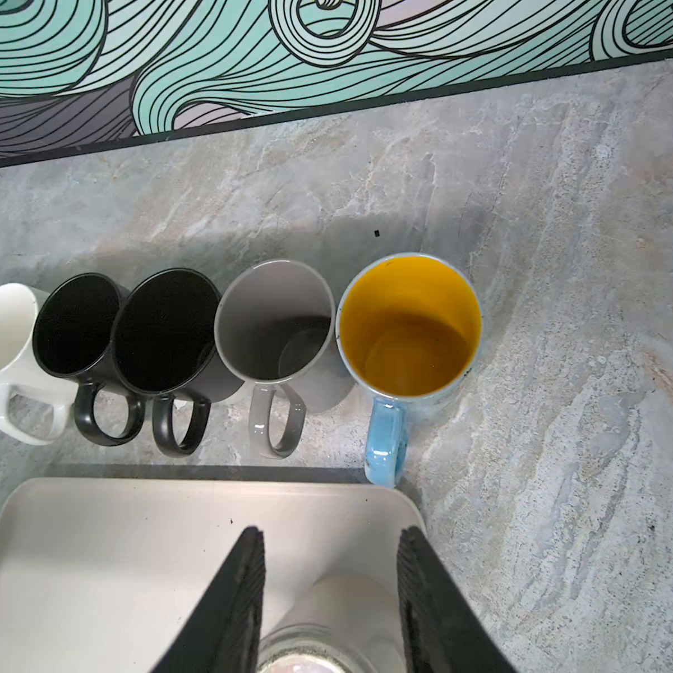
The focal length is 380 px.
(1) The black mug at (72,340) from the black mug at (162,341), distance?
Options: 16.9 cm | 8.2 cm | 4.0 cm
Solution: 8.2 cm
